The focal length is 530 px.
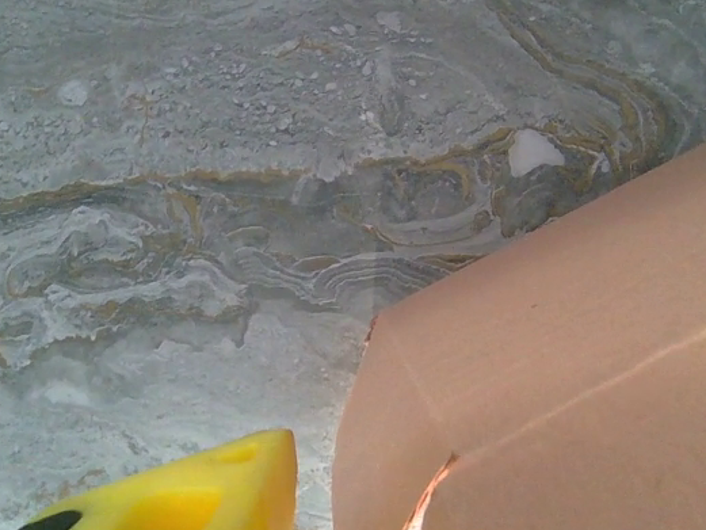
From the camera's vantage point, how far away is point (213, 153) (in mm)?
206

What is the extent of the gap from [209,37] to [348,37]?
0.179 feet

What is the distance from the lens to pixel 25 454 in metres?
0.205

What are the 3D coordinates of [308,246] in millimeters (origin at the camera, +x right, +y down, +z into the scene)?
(-17, -7, 205)

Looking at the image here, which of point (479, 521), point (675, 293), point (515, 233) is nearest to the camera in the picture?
point (479, 521)

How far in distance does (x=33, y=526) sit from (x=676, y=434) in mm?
81

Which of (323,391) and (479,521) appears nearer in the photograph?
(479,521)

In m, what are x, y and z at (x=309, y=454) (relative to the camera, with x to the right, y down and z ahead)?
(-0.016, 0.072, 0.203)

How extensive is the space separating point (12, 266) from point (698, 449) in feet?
0.738

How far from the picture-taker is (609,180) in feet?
0.668

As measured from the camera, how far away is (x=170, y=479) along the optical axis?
0.073m

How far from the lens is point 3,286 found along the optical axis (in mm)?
206

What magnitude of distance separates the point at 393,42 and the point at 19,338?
18.4cm

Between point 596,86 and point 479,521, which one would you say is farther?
point 596,86

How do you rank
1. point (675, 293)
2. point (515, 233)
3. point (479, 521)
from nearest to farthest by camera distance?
point (479, 521) → point (675, 293) → point (515, 233)

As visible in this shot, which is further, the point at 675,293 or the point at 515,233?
the point at 515,233

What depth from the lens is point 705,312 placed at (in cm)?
8.5

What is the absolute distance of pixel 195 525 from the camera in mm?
74

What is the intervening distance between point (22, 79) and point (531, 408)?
222mm

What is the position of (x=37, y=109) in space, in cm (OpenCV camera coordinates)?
(-12.2, -6.0, 20.8)

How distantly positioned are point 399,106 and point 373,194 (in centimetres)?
3.6

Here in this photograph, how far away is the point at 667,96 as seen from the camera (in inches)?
8.02

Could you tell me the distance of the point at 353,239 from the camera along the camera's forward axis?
0.205 m
